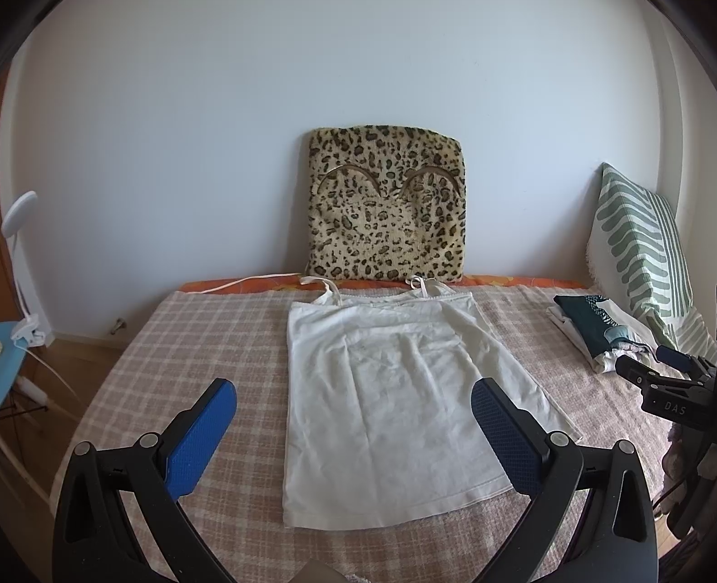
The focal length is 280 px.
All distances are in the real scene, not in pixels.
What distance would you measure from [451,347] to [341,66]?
0.644 m

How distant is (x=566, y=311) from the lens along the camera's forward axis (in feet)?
1.522

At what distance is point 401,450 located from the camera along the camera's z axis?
0.273 meters

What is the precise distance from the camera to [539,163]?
61.7cm

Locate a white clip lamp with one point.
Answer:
(21, 212)

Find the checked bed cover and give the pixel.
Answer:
[187,343]

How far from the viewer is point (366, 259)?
625 mm

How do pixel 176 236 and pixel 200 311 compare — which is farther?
pixel 176 236

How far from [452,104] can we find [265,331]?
663 mm

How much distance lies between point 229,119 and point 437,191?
0.526 metres

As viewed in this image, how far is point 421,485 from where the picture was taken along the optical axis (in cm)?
23.3

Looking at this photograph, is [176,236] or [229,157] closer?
[229,157]

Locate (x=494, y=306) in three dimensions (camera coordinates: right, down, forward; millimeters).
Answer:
(287, 30, 540)

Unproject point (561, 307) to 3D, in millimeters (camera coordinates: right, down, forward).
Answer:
(437, 32, 483)

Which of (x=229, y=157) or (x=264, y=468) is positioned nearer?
(x=264, y=468)

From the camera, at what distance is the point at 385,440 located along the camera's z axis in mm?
286

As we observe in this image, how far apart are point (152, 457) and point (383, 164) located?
0.629 meters

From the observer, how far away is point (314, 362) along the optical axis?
0.397m

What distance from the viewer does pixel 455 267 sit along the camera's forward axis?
2.066 feet
